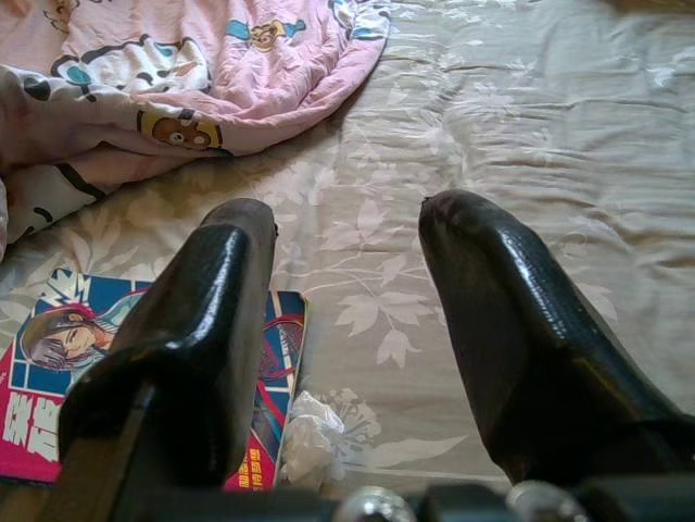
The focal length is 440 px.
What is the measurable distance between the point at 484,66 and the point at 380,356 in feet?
1.501

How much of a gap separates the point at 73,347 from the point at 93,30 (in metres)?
0.472

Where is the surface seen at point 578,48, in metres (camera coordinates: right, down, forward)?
(0.332, -0.303, 0.616)

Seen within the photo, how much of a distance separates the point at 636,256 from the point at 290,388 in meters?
0.320

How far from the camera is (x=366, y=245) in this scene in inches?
15.22

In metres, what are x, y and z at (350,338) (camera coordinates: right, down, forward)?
(0.004, 0.058, 0.327)

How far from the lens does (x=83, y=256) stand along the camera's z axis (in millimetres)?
375

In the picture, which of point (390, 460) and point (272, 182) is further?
point (272, 182)

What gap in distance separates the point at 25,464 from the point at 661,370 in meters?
0.426

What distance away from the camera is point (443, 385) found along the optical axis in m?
0.307

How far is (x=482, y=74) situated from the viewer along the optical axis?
57.6cm

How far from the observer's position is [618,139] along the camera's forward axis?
0.487m

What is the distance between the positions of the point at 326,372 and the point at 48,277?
0.246 meters

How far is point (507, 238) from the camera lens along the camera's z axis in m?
0.069

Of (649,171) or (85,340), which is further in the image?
(649,171)

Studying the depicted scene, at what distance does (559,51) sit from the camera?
2.006 ft

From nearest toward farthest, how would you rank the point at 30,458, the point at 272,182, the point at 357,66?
1. the point at 30,458
2. the point at 272,182
3. the point at 357,66

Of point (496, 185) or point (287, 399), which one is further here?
point (496, 185)

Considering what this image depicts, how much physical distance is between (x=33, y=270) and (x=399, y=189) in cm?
33.0

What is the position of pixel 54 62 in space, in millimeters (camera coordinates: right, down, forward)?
(-346, -238, 520)

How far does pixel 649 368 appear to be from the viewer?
0.316 meters

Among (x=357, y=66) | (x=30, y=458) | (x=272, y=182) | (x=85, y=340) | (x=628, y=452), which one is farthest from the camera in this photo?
(x=357, y=66)

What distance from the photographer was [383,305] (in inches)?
13.67
